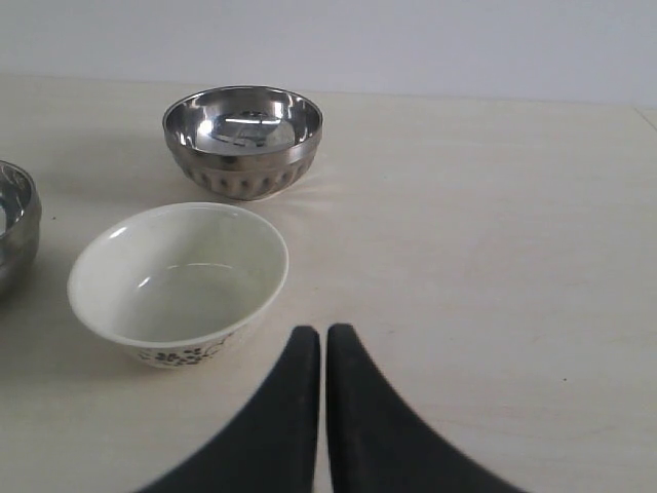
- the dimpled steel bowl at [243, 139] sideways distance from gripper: left by 7.4 cm
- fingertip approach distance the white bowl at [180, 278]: 23.0 cm
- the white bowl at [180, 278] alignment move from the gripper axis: left by 10.3 cm, then down by 9.2 cm
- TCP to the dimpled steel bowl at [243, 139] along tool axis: 37.5 cm
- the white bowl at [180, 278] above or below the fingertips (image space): above
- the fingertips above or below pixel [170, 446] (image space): above
